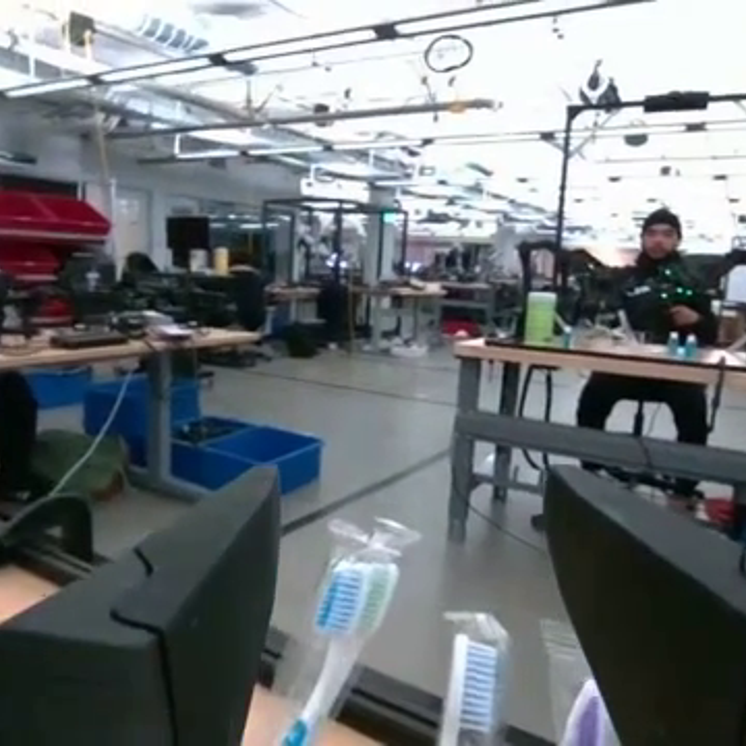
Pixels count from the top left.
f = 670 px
- horizontal and vertical gripper correction for the toothbrush at pixel (475, 662): 3.5 centimetres to the right, then 12.3 centimetres down.
- the toothbrush at pixel (475, 662) forward separation from the gripper tips along the gripper's pointing direction: 9.1 centimetres.
